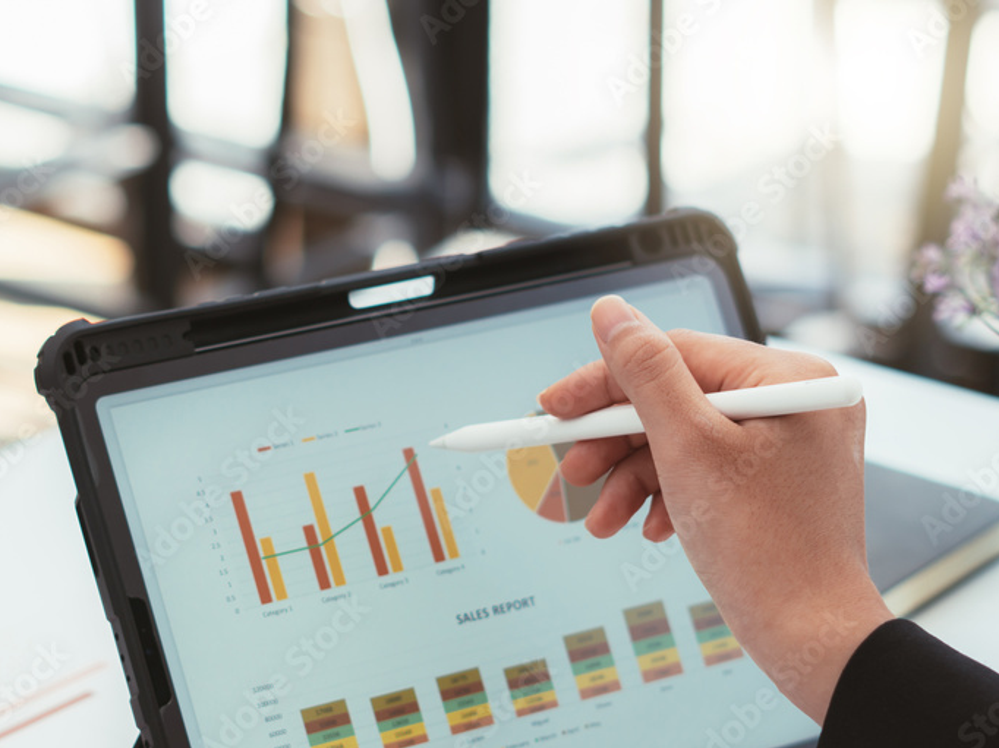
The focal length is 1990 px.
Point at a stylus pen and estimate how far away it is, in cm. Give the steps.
Pixel: (630, 417)
Endpoints: (431, 444), (862, 388)
Span in pixels = sqrt((862 - 431)^2 + (444 - 388)^2) = 435 px
True span ≈ 14.4 cm
Distance = focal length * true span / span in pixels = 1990 * 14.4 / 435 = 65.9 cm
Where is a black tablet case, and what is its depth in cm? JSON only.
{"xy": [293, 311], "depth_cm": 69.9}
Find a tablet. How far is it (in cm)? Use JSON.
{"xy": [400, 580], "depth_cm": 69.5}
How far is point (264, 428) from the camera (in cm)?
69.0
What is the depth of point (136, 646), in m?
0.66
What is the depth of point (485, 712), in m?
0.69
